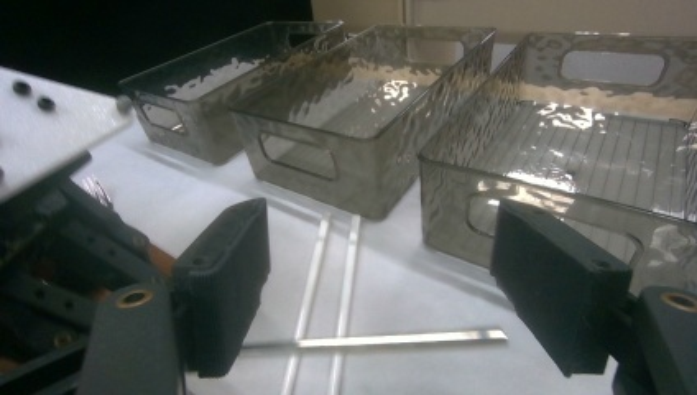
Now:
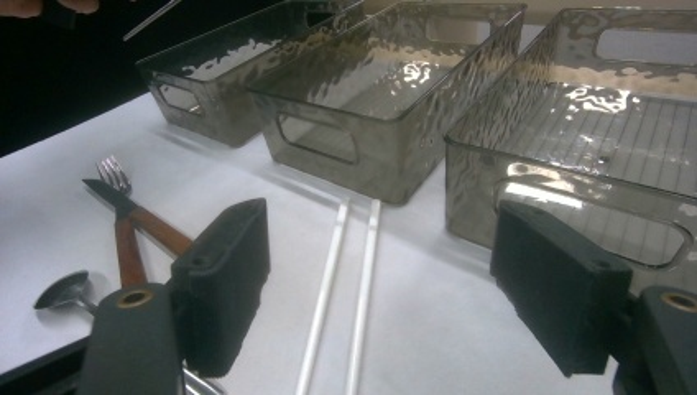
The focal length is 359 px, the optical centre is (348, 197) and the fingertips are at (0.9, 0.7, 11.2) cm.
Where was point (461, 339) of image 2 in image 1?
[438, 348]
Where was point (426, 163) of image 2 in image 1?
[403, 179]
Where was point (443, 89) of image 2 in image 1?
[417, 108]
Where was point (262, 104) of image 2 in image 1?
[244, 123]
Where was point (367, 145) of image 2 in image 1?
[346, 162]
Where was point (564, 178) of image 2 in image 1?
[530, 193]
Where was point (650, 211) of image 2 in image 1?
[607, 222]
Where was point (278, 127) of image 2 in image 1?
[260, 145]
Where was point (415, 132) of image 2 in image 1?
[392, 149]
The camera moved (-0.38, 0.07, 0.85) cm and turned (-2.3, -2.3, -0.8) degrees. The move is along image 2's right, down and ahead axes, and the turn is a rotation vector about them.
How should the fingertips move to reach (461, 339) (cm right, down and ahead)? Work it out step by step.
Same point in image 1: (438, 348)
Lens distortion: small
With the camera's turn undone = (438, 348) rotated by (2.3, 2.3, 0.8) degrees = (450, 334)
Parallax in x = 450 − 461 = -11 px
Pixels from centre = 450 − 348 = 102 px
Depth = (focal length × move right − pixels from centre × move ahead) / parallax = (359 × (-0.38) − 102 × 0.85) / (-11) = (-136.42 − 86.7) / (-11) = -223.12 / (-11) = 20.3 cm
Right of the camera = (x − centre x) × depth / focal length = (461 − 348) × 20.3 / 359 = 6.4 cm
Down from the camera = (y − centre y) × depth / focal length = (339 − 197) × 20.3 / 359 = 8.0 cm
Offset = (right, down, depth) − fingertips = (6.4, 8.0, 20.3) − (0.9, 0.7, 11.2) = (5.5, 7.3, 9.1) cm
If I closed now, would that point be between the fingertips? no
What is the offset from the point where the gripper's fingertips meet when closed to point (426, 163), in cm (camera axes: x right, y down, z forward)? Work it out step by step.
Same point in image 1: (403, 179)
Lens distortion: small
With the camera's turn undone = (403, 179) rotated by (2.3, 2.3, 0.8) degrees = (418, 165)
Parallax in x = 418 − 426 = -8 px, too small to triangulate
Depth by eye ≈ 28.5 cm
Right of the camera = (x − centre x) × depth / focal length = (426 − 348) × 28.5 / 359 = 6.2 cm
Down from the camera = (y − centre y) × depth / focal length = (163 − 197) × 28.5 / 359 = -2.7 cm
Offset = (right, down, depth) − fingertips = (6.2, -2.7, 28.5) − (0.9, 0.7, 11.2) = (5.3, -3.4, 17.3) cm
If I closed now, would that point be between the fingertips? no
